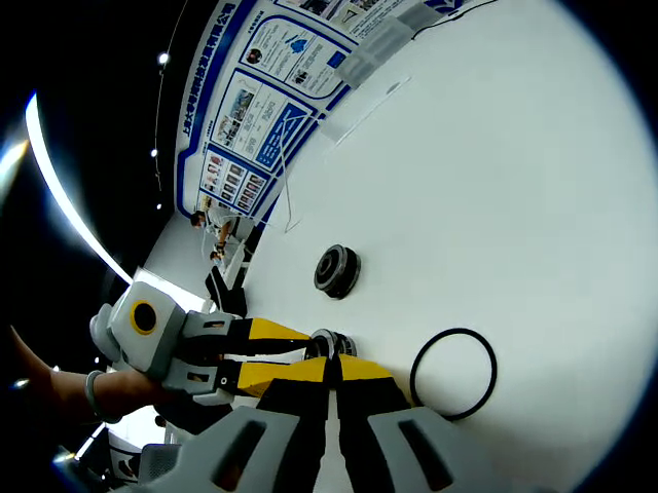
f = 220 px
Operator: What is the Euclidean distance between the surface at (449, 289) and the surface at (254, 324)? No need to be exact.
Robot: Roughly 14 centimetres.
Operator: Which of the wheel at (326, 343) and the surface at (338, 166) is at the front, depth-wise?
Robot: The wheel at (326, 343) is in front.
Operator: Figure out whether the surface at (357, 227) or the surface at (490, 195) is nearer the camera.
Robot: The surface at (490, 195), by the look of it.
